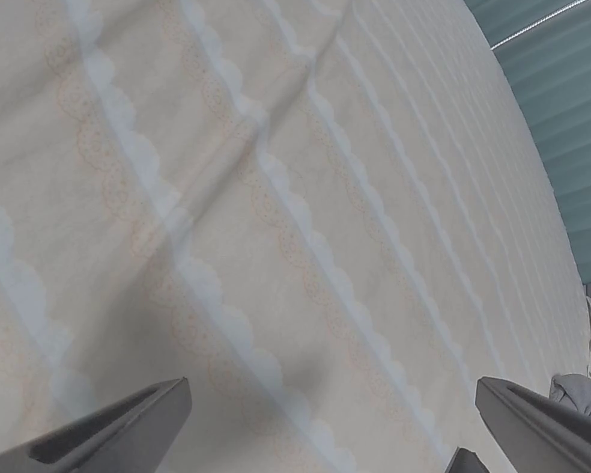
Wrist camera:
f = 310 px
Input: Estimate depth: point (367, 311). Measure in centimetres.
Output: 21.4 cm
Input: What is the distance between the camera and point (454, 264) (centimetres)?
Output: 30.6 cm
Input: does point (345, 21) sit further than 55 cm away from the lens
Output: no
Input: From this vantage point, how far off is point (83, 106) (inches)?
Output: 5.2 in
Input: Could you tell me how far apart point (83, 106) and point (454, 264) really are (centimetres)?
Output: 33.9 cm
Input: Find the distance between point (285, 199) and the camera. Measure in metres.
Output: 0.195 m
